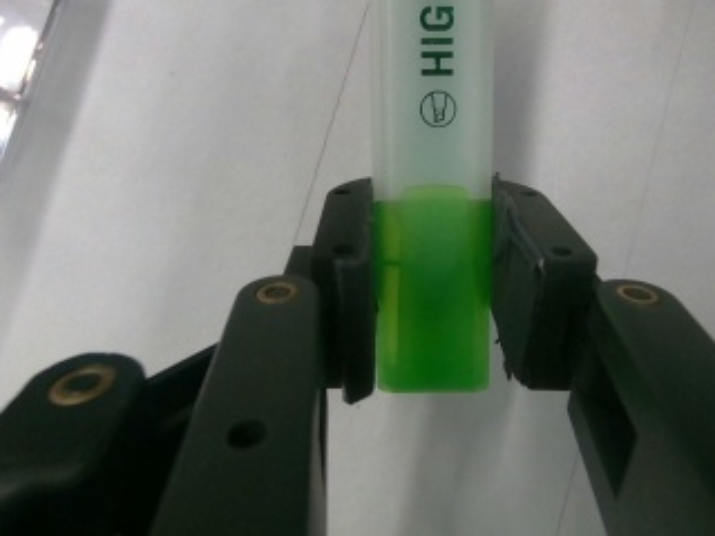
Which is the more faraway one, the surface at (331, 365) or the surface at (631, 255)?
the surface at (631, 255)

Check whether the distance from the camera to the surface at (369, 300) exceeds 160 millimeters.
no

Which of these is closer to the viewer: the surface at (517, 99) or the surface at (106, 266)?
the surface at (517, 99)

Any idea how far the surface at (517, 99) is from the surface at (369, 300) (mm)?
around 89 millimeters

